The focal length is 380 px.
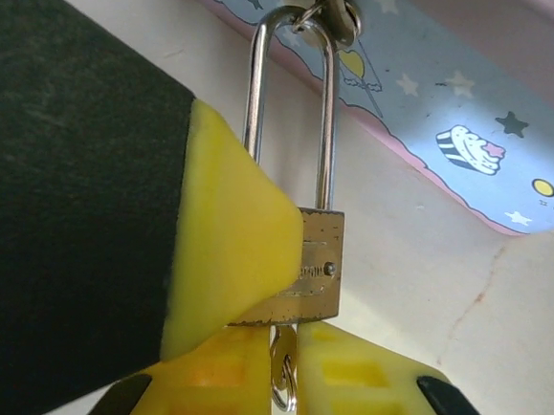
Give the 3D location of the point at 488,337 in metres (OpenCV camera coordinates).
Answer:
(0.064, 0.039, 0.114)

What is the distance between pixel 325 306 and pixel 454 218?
0.061 metres

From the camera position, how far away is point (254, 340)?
7.7 cm

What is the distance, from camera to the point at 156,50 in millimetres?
137

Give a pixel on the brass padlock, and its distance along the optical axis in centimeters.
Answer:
[315,268], 8.3 centimeters

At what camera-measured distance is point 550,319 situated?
0.114 m

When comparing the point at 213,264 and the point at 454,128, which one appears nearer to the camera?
the point at 213,264

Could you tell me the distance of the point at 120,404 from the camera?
57 millimetres

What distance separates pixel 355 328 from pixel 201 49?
111 mm

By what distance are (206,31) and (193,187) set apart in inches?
4.31

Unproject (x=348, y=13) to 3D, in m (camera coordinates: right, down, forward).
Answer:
(0.016, -0.044, 0.084)

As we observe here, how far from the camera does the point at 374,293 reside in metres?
0.117

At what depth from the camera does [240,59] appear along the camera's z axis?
13.5 cm

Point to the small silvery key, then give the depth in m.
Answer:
(281, 354), 0.088 m

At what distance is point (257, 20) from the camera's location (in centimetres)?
11.7

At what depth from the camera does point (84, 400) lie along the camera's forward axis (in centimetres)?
11.4

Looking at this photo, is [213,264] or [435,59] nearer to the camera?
[213,264]

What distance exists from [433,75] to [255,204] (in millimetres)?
53

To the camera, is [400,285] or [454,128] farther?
[400,285]
